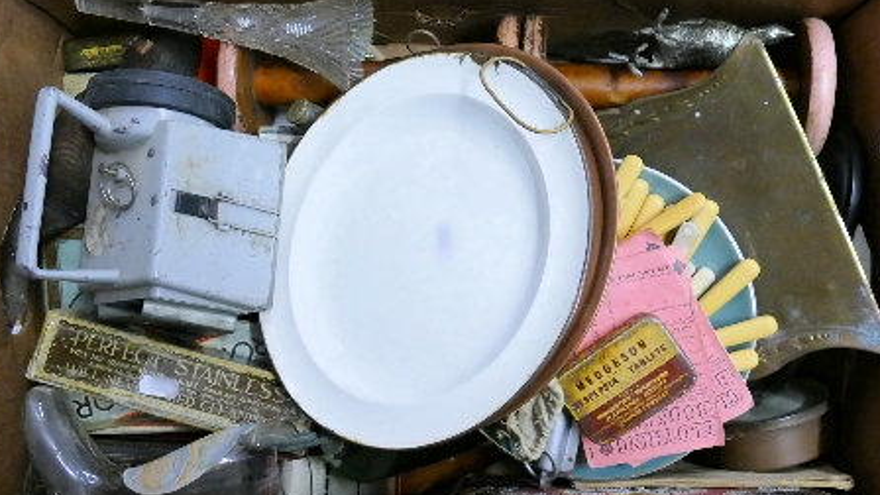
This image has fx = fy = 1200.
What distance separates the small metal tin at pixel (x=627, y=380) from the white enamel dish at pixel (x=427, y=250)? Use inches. around 6.3 inches
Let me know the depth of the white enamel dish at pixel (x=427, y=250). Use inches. around 32.0 inches
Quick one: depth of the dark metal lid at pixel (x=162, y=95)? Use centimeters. around 81.1 centimeters
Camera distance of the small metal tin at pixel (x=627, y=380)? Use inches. around 31.7 inches
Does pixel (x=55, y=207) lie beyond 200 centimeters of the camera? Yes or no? no
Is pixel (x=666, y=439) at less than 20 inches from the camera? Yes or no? no
